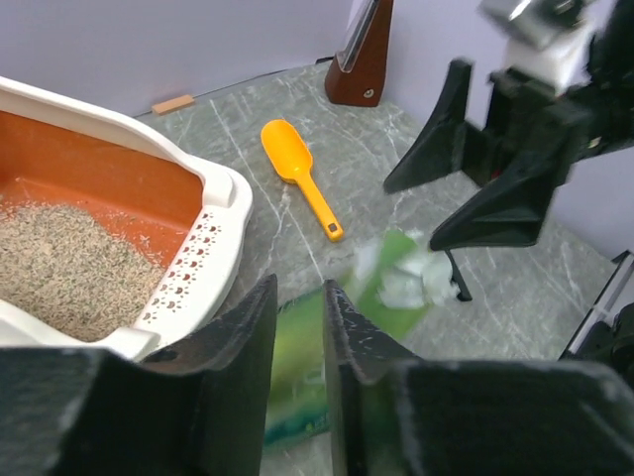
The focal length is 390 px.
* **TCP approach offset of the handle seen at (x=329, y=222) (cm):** 29.6
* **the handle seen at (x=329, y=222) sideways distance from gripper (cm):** 2.2 to the right
